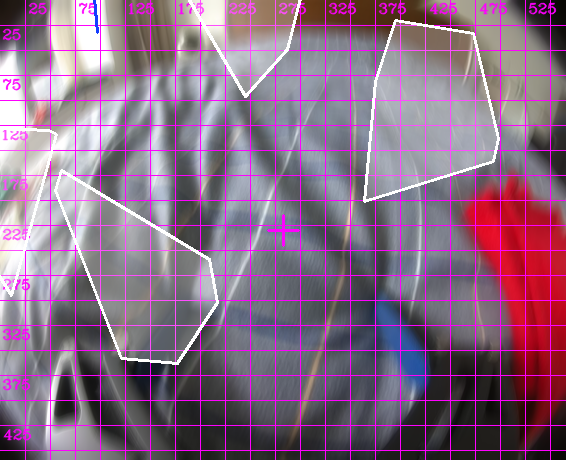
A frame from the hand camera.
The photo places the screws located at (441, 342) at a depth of 5.6 centimeters.
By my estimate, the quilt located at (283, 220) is 11.6 centimeters from the camera.
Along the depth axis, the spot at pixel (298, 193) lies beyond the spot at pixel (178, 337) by 4.9 centimeters.
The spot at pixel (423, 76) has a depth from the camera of 61.2 centimeters.
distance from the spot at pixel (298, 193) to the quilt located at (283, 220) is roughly 2.2 centimeters
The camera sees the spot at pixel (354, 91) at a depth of 27.4 centimeters.
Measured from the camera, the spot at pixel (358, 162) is 14.4 centimeters away.
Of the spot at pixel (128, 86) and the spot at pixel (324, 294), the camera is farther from the spot at pixel (128, 86).
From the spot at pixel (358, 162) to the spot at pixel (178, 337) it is 15.4 centimeters.
